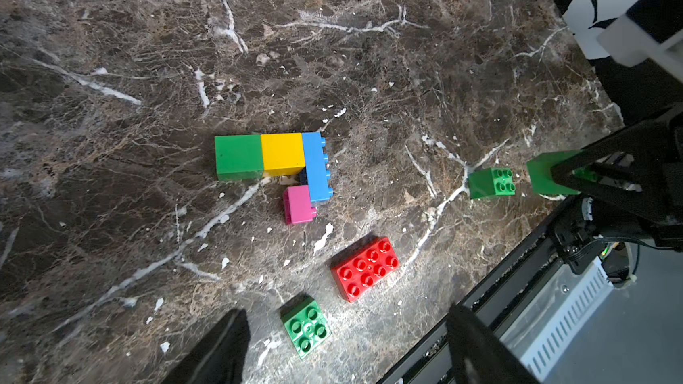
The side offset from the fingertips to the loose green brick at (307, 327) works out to 31 mm left.
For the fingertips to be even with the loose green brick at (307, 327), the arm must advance 87 mm.
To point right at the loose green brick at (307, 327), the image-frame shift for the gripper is down.
